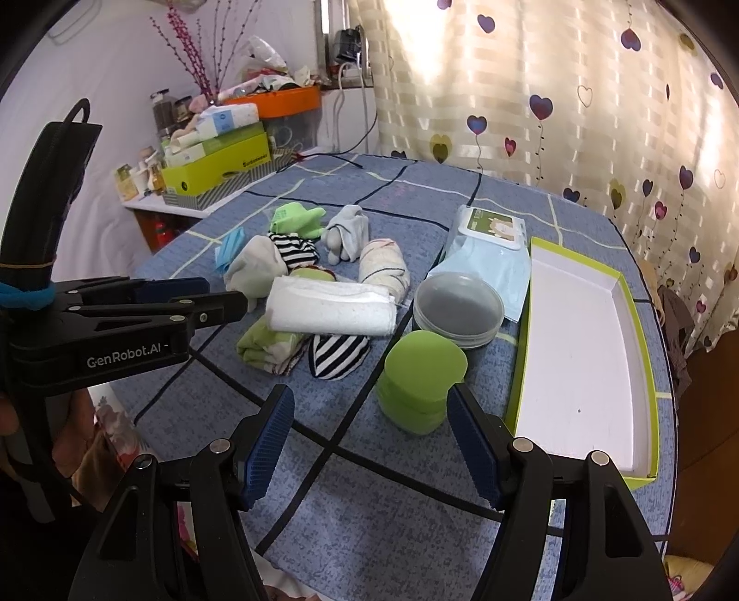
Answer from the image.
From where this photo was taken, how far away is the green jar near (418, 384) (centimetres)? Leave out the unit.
16.0

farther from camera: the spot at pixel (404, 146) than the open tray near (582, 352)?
yes

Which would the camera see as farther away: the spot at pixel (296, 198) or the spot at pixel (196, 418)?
spot at pixel (296, 198)

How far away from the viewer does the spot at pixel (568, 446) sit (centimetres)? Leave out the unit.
16.9

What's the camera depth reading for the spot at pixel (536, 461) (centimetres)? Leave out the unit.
6.3

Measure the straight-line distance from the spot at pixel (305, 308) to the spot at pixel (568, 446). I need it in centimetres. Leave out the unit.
24.2

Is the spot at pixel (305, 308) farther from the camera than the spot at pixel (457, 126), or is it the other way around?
spot at pixel (457, 126)

